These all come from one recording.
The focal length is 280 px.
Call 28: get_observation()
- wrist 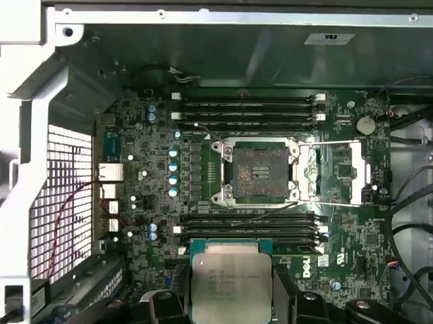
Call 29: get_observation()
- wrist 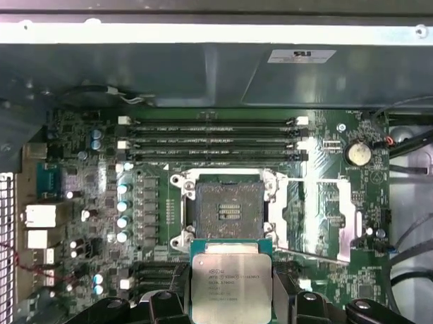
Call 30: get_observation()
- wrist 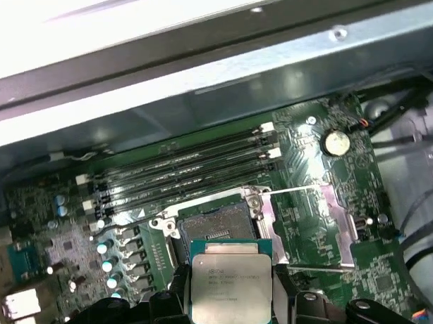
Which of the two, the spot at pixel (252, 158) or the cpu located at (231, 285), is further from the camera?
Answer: the spot at pixel (252, 158)
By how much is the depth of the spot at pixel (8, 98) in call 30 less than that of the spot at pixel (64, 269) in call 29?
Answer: 0.158 meters
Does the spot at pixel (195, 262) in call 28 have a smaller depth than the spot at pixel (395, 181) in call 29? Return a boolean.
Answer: true
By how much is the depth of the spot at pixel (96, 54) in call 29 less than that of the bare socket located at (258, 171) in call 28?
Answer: 0.162 meters
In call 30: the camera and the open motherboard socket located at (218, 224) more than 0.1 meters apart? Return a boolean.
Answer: true
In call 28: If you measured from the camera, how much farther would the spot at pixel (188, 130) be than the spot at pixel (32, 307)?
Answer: 0.151 meters
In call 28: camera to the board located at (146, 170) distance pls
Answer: 0.294 meters
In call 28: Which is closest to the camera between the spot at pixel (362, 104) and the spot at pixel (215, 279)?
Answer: the spot at pixel (215, 279)
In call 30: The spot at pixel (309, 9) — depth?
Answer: 0.080 meters
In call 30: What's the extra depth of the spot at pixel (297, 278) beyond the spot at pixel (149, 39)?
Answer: 0.145 meters
